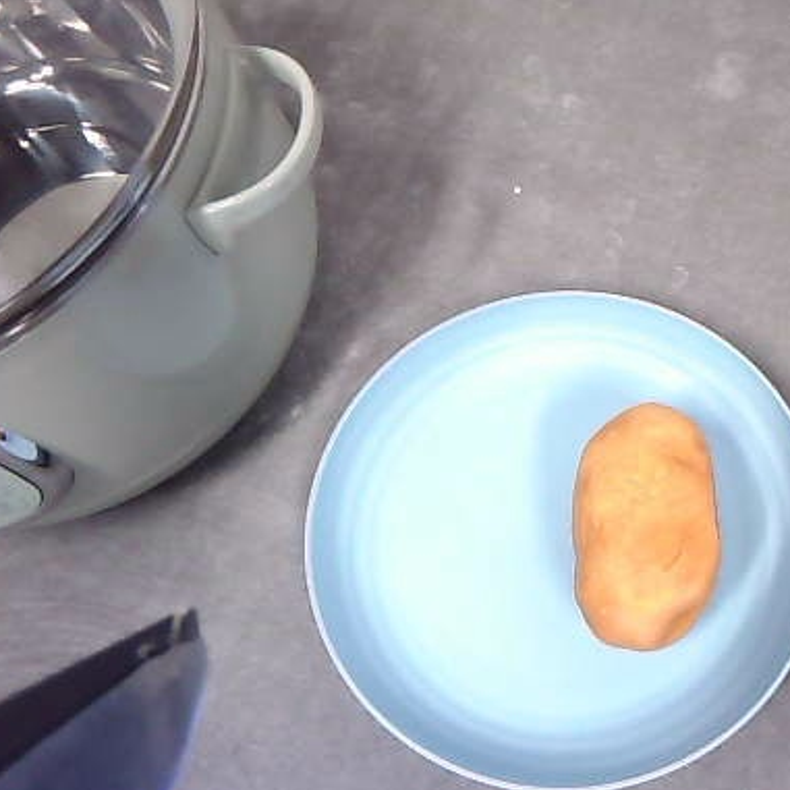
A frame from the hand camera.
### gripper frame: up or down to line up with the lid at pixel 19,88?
up

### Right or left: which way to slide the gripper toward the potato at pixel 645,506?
right

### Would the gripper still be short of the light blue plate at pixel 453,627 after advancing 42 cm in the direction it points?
no

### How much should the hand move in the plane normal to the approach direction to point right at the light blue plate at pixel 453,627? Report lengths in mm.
left by 27 mm; down by 126 mm

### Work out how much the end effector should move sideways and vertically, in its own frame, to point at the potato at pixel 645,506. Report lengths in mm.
right by 43 mm; down by 62 mm

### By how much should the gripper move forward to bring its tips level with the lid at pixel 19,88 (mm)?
352 mm

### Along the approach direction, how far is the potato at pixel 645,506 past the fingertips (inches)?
7.0 in

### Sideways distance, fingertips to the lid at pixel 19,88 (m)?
left by 0.232 m

